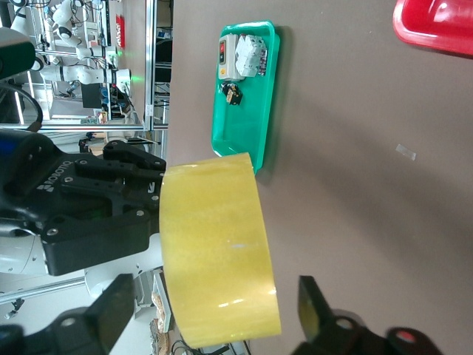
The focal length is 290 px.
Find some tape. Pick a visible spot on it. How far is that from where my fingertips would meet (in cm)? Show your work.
Where the fingertips would meet: at (219, 282), depth ≈ 16.4 cm
Tape: at (214, 237), depth ≈ 13.3 cm
Ahead = object depth - fingertip depth = 13.3 - 16.4 = -3.1 cm
Right of the fingertips ≈ 0.0 cm
Down from the fingertips ≈ -3.3 cm
Total distance = √(ahead² + right² + down²) = √((-3.1)² + 0.0² + (-3.3)²) = 4.5 cm
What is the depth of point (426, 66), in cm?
33.2
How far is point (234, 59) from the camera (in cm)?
66.1
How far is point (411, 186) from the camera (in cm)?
36.1
